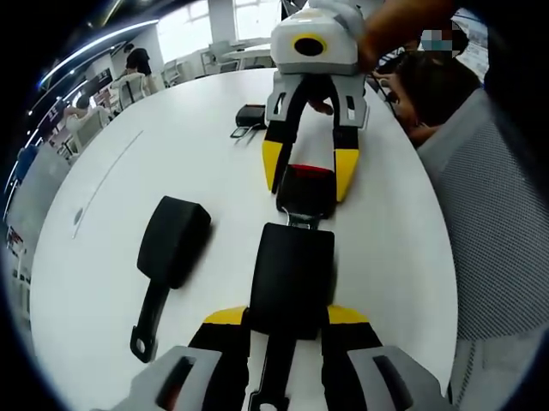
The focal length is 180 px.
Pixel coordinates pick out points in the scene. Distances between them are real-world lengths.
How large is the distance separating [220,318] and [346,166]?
14.8 cm

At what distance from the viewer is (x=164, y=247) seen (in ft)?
0.398

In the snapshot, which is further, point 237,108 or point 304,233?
point 237,108

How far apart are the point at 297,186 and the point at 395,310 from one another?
0.448ft

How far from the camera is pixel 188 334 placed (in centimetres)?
11.1

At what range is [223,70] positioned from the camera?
1558 mm

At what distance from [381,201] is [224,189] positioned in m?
0.166

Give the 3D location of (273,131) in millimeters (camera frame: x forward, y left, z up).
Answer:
(161, 10, 87)

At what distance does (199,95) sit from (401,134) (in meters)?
0.499

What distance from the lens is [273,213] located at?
0.544ft

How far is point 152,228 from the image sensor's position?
0.128 metres

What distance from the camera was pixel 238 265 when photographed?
0.142 m

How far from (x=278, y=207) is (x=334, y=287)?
3.22 inches

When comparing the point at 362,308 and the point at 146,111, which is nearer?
the point at 362,308

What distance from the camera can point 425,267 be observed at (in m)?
0.131

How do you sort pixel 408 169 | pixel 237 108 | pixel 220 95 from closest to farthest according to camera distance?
pixel 408 169
pixel 237 108
pixel 220 95

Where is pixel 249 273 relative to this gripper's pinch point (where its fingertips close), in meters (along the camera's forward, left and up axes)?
(0.023, 0.031, 0.016)

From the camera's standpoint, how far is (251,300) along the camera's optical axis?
0.100 meters

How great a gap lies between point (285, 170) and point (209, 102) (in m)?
0.332

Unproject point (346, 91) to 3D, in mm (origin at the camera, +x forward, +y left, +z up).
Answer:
(133, -60, 124)

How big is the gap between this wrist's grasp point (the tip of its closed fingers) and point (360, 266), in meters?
0.067

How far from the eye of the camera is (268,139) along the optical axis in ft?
0.532

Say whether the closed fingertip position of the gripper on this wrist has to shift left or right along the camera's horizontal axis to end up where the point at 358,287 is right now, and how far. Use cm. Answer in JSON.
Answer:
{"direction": "right", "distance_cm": 5.6}

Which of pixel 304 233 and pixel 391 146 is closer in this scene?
pixel 304 233

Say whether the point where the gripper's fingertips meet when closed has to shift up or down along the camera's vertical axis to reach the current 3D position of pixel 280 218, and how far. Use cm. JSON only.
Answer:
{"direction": "up", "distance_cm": 6.0}

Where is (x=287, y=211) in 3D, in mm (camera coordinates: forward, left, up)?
(151, -3, 8)

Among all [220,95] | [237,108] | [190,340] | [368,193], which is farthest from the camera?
[220,95]
